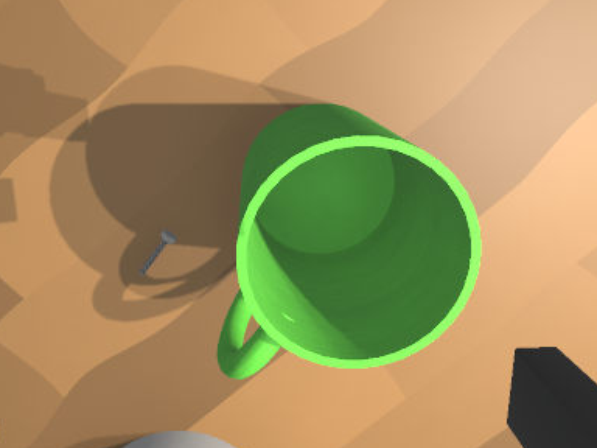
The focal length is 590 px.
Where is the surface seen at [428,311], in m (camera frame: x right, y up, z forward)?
(0.042, -0.029, 0.198)

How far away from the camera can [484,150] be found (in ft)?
0.919

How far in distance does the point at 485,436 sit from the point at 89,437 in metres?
0.209

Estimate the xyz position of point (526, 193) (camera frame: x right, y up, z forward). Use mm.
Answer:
(108, 15, 288)

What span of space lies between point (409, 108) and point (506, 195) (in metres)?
0.064

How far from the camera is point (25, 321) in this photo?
287 millimetres

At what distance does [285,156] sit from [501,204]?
0.493ft

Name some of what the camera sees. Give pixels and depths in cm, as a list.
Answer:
- mug (345, 245): 28.4 cm
- bolt (159, 249): 27.7 cm

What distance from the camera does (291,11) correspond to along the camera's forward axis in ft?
0.838

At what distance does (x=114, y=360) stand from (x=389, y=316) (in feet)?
0.509

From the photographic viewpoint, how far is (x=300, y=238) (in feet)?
0.924

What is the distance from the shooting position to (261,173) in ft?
0.608

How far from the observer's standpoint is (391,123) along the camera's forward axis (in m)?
0.273

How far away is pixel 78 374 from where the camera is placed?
29.8 centimetres

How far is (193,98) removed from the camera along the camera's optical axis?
0.263 m
